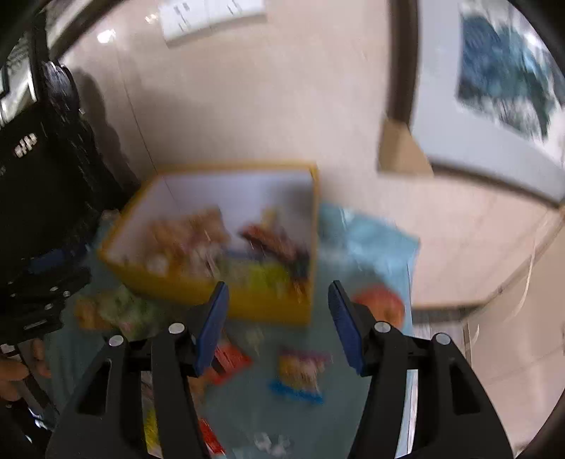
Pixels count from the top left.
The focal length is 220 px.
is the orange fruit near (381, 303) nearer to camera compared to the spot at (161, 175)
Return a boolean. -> True
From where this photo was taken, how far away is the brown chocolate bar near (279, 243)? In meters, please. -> About 0.32 m.
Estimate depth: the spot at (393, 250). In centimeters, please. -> About 33 cm.
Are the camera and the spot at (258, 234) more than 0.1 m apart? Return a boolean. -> True
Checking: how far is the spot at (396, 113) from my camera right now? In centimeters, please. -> About 23 cm.
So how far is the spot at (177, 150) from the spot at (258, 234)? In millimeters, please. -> About 248 mm.
